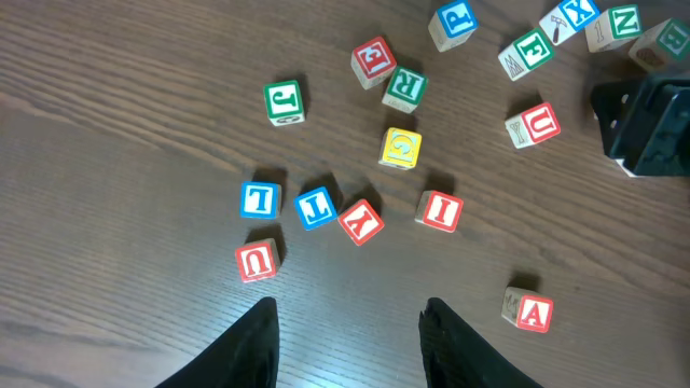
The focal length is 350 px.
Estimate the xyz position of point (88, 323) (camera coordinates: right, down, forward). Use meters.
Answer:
(-0.240, 0.120, 0.322)

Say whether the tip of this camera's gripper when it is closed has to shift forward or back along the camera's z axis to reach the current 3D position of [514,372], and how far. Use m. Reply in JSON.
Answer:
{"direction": "back", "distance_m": 0.036}

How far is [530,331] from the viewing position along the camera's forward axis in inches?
13.45

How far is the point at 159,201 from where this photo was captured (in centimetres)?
32.7

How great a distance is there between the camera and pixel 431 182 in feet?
1.112

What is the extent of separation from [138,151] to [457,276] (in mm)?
326

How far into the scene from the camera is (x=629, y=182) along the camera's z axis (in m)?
0.348

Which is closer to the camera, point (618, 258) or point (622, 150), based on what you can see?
point (622, 150)

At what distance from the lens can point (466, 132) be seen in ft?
1.119

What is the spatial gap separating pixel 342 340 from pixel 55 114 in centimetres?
34.2

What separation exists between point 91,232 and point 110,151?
0.254ft

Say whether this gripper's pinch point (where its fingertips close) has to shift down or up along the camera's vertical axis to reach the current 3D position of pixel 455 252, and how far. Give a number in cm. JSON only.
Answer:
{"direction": "down", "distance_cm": 2.2}

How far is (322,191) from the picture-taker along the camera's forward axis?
0.303 m

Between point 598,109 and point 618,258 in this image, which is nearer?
point 598,109

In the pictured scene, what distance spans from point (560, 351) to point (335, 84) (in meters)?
0.342

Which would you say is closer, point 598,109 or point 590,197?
point 598,109

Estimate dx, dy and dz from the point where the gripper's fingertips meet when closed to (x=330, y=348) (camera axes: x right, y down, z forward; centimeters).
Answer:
(-1.5, 11.3, 23.7)

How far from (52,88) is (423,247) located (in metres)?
0.380

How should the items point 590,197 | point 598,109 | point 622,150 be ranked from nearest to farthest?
1. point 622,150
2. point 598,109
3. point 590,197

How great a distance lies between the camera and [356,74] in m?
0.335

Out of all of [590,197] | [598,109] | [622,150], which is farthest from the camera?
[590,197]

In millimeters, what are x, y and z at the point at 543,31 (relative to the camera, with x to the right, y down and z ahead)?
(197, -163, 347)

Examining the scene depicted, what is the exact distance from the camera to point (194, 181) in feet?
1.078

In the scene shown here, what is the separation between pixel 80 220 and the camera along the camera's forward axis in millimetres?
323

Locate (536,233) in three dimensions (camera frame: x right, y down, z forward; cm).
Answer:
(18.6, 3.8, 34.3)

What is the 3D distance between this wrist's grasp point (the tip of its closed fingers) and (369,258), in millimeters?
242

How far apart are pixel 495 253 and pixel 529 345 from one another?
3.82 inches
